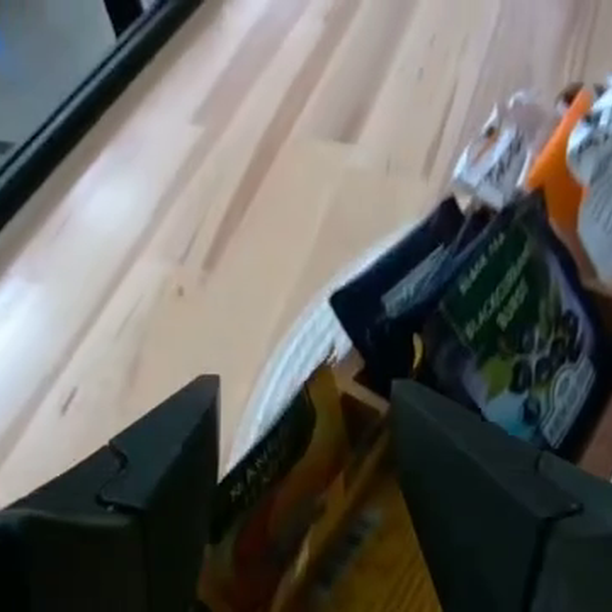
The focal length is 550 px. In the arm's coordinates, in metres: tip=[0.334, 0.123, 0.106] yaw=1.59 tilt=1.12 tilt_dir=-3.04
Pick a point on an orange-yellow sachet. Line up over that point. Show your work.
Orange-yellow sachet: pixel (274, 493)
Where the gripper would land: (353, 588)
Error right in the image: about -0.017 m
Error up in the image: about 0.005 m
Image right, in the arm's axes = (cos(yaw), sin(yaw)) = (cos(1.59), sin(1.59)) = (-0.019, 1.000)
Image up, in the arm's axes = (-sin(yaw), cos(yaw)) = (-1.000, -0.019)
Move = error right * image right + error up * image up = -0.017 * (-0.019, 1.000) + 0.005 * (-1.000, -0.019) = (-0.005, -0.017) m
New position = tip + move = (0.334, 0.123) + (-0.005, -0.017) = (0.329, 0.106) m
Length of the move = sqrt((-0.005)^2 + (-0.017)^2) = 0.018 m
Lined up to begin with (within 0.02 m)? 0.018 < 0.02, so yes
